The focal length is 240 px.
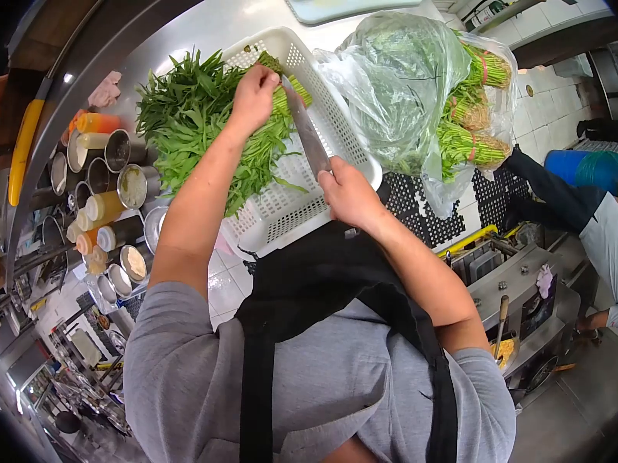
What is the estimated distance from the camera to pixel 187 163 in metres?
0.377

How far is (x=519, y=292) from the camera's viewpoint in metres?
0.734

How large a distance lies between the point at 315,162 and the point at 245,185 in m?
0.172

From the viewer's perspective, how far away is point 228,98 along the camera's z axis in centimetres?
40.1

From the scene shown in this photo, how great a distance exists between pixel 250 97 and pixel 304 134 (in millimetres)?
127

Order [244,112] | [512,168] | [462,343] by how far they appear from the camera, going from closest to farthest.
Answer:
[462,343]
[244,112]
[512,168]

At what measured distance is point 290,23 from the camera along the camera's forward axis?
0.450 metres

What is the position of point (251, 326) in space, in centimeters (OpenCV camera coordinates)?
(-5.9, 9.7, 22.3)

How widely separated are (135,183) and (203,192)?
0.345 metres

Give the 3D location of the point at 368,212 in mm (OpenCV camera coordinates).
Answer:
(88, -29, 343)

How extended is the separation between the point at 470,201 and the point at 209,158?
1.670m

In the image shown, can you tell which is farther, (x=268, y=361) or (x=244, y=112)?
(x=244, y=112)

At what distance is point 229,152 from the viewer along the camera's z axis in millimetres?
372

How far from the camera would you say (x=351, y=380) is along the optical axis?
19.2 cm

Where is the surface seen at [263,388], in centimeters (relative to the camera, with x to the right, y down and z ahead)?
(-3.8, 12.7, 15.9)

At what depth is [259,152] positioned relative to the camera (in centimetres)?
47.5

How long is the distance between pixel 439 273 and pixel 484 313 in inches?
28.85

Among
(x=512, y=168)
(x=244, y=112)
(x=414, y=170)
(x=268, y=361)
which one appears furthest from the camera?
(x=512, y=168)

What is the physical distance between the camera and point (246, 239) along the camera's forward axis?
1.660ft

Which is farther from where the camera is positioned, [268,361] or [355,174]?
[355,174]

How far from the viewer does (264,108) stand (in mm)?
360

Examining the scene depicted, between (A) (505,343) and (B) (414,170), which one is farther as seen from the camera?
(A) (505,343)

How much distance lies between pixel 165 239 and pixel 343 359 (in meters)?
0.298
